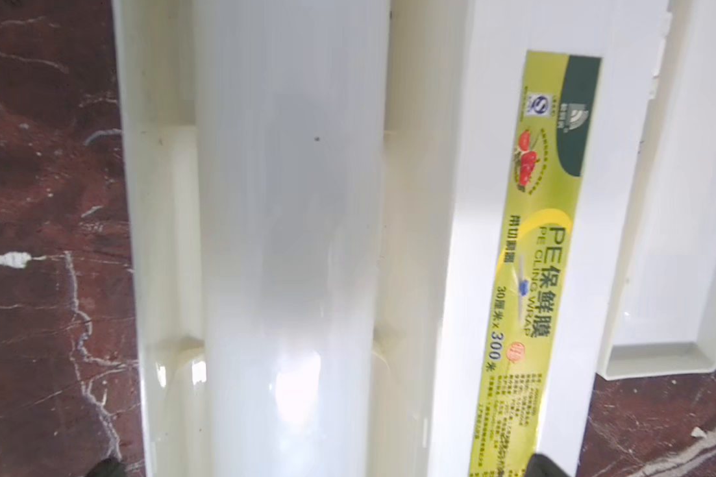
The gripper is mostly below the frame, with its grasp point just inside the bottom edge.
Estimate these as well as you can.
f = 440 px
left/right + up/down from the gripper's centerline to the plastic wrap roll @ (293, 176)
Report lengths in mm. No need to be exact. -> 7mm left, 48mm up.
What's the approach distance from the fingertips to the plastic wrap roll @ (293, 176), in mm? No need to be exact. -> 44mm.
